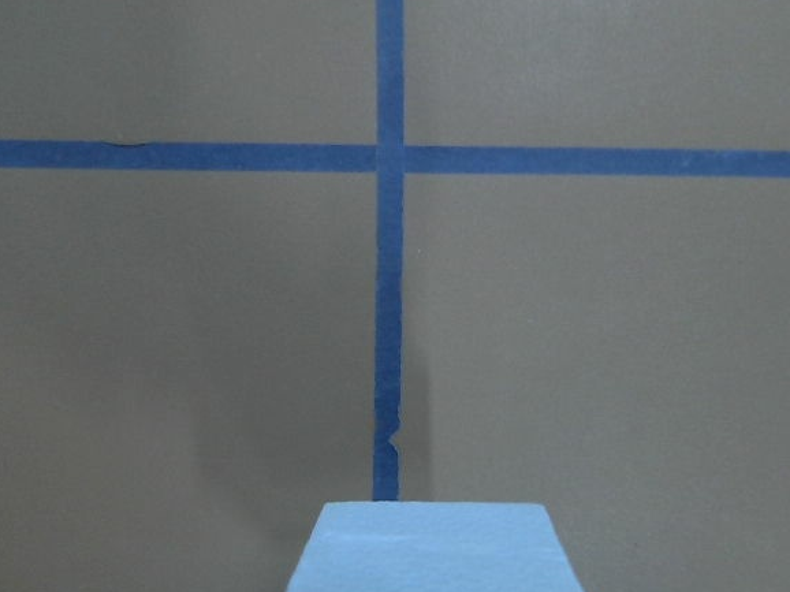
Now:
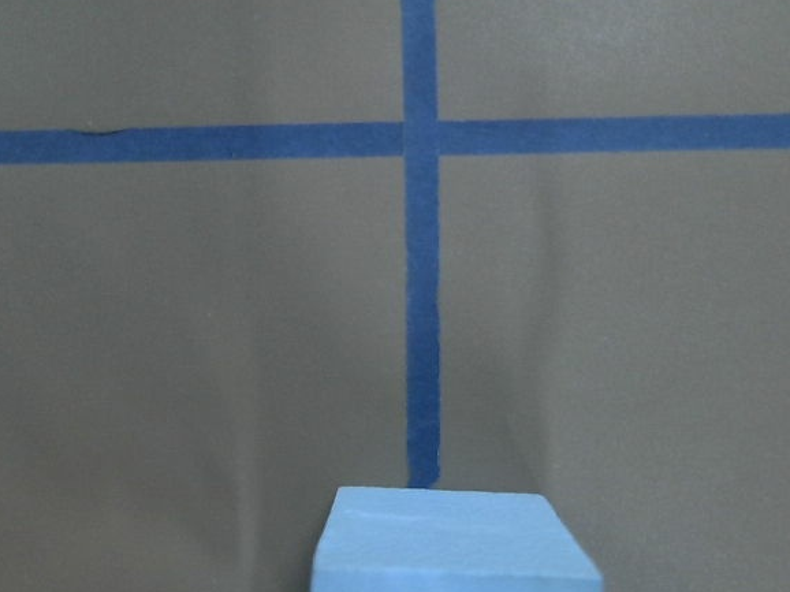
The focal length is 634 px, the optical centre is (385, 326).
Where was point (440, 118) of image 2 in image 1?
[406, 143]
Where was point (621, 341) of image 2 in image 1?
[543, 323]
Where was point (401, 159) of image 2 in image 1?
[374, 174]
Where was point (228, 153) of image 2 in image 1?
[234, 165]
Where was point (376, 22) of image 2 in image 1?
[356, 63]
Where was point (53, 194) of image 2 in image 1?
[88, 194]
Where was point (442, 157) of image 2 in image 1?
[406, 174]
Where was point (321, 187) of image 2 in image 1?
[310, 196]
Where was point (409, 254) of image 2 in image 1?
[379, 251]
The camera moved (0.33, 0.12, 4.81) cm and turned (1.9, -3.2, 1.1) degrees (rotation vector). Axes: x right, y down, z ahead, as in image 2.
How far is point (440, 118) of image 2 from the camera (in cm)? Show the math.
In image 1: (406, 143)
Lens distortion: small
Without the rotation = (406, 143) rotated by (-1.9, 3.2, -1.1) degrees = (438, 164)
Parallax in y = 164 − 118 = 46 px
Pixels from centre = 164 − 326 = -162 px
Depth = (focal length × move down − pixels from centre × move ahead) / parallax = (634 × 0.12 − (-162) × 4.81) / 46 = (76.08 − (-779.22)) / 46 = 855.3 / 46 = 18.6 cm
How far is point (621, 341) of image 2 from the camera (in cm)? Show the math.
In image 1: (543, 323)
Lens distortion: small
Without the rotation = (543, 323) rotated by (-1.9, 3.2, -1.1) degrees = (581, 341)
Parallax in x = 581 − 621 = -40 px
Pixels from centre = 581 − 385 = 196 px
Depth = (focal length × move right − pixels from centre × move ahead) / parallax = (634 × 0.33 − 196 × 4.81) / (-40) = (209.22 − 942.76) / (-40) = -733.54 / (-40) = 18.3 cm
